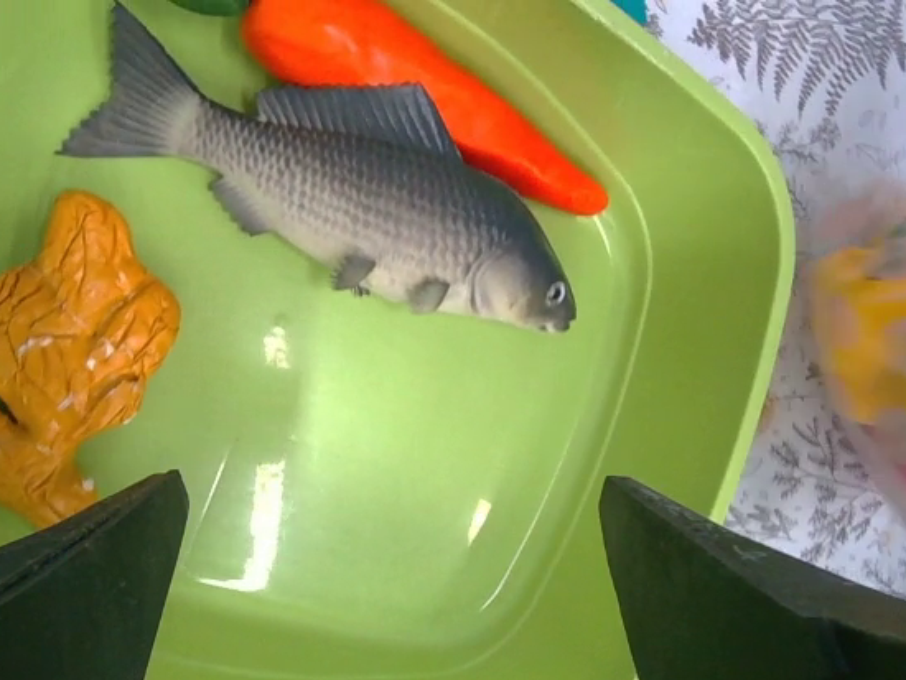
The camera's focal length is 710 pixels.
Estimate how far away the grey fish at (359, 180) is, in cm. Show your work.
Actual span ≈ 17.5 cm
Endpoints: (101, 104), (545, 236)
Span in the image = √((545 − 101)² + (236 − 104)²) = 463 px
Depth = focal length × actual span ÷ span in the image = 710 × 17.5 ÷ 463 = 26.8 cm
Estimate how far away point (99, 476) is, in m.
0.274
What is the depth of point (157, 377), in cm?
27.9
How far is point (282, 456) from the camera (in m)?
0.299
